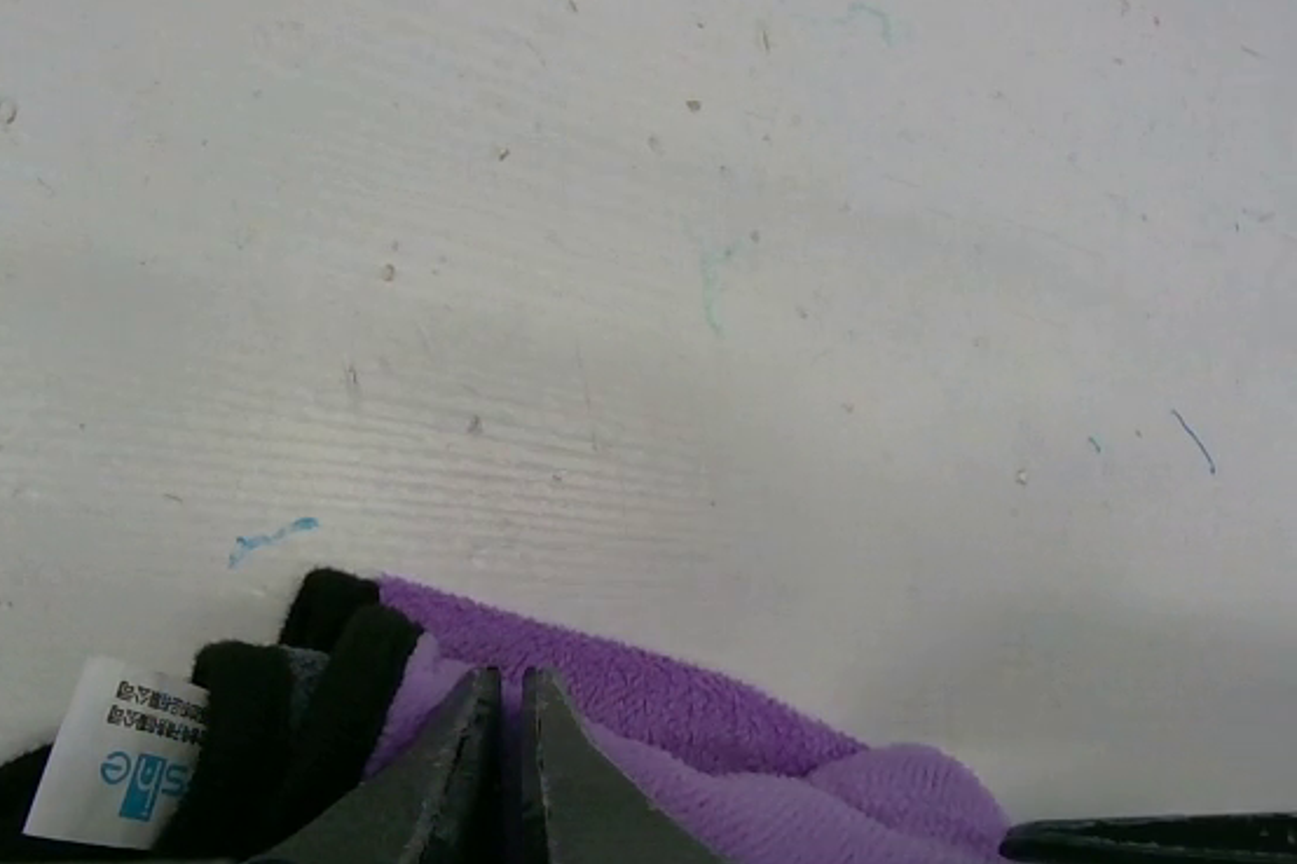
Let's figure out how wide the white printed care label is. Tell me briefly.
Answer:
Probably around 1.6 cm.
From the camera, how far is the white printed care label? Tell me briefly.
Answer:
It's 10.3 cm away.
